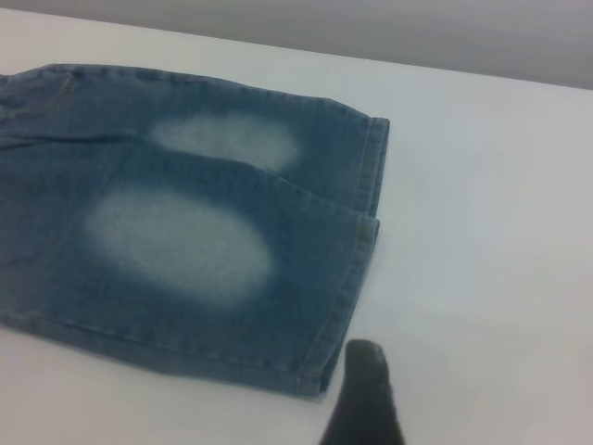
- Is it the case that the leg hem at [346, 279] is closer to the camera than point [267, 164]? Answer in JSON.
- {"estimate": true}
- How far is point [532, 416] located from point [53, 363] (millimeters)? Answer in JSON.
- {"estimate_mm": 395}
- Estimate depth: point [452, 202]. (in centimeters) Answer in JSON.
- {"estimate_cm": 60.1}
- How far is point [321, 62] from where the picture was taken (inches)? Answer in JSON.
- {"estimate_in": 30.0}
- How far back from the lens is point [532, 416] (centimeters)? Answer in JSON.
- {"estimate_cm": 45.7}
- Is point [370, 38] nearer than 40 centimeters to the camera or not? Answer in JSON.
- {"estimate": false}
